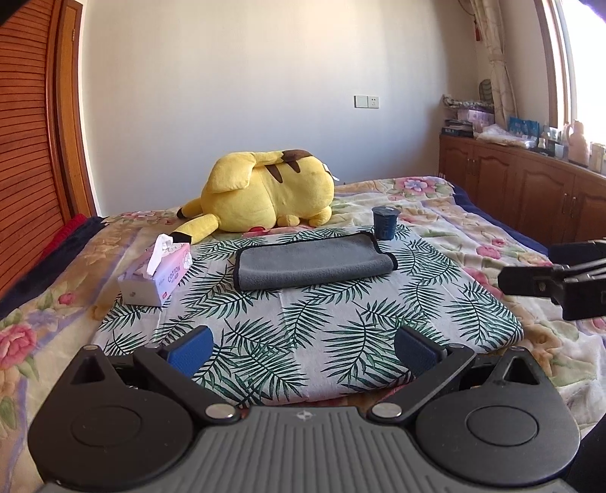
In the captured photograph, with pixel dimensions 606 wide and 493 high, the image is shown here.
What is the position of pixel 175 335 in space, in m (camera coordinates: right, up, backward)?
(-0.183, -0.101, -0.355)

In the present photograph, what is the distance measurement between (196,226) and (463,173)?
1.67m

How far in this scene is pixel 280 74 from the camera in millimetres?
1422

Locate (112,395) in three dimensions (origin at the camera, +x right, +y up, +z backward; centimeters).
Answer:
(-5.2, -3.6, -5.6)

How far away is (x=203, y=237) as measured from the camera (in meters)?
0.69

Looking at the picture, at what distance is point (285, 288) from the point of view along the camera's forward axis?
0.47 meters

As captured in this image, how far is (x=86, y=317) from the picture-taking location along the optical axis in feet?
1.34

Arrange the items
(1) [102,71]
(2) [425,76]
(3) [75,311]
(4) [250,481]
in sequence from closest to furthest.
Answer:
1. (4) [250,481]
2. (3) [75,311]
3. (1) [102,71]
4. (2) [425,76]

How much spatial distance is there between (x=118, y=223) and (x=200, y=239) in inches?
15.80

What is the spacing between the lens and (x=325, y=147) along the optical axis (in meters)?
1.68

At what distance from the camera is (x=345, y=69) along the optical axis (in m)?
1.46

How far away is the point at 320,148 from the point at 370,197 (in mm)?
854

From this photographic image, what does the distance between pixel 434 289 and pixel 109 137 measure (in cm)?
195.8

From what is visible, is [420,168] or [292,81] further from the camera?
[420,168]

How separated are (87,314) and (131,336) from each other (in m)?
0.17

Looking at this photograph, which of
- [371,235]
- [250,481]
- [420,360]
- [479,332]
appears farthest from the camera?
[371,235]

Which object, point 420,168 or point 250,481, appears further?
point 420,168

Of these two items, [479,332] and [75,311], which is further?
[75,311]

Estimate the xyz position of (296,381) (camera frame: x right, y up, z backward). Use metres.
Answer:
(-0.011, -0.130, -0.289)

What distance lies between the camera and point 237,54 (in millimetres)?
1315

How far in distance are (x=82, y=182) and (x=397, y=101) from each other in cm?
214.5

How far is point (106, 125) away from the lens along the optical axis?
52.22 inches

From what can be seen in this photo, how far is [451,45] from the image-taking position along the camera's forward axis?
1399 mm
